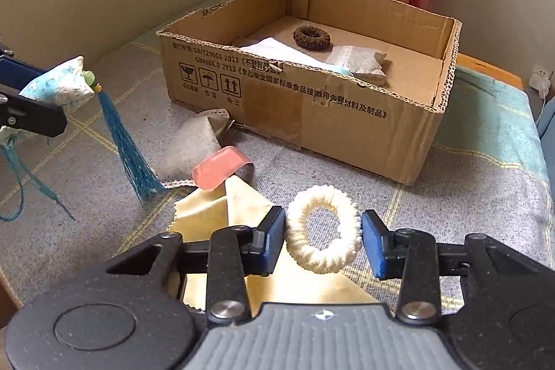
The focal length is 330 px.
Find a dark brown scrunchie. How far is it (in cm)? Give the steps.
Pixel: (309, 37)
Endpoints: (293, 38), (329, 38)
Apparent span = 329 - 293 = 36 px
Physical span ~ 4.3 cm
Distance from the camera = focal length * physical span / apparent span = 330 * 4.3 / 36 = 39.4 cm
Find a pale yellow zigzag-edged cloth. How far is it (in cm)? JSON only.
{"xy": [234, 202], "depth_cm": 20.8}
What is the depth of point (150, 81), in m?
0.327
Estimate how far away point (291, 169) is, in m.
0.254
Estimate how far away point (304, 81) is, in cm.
22.2
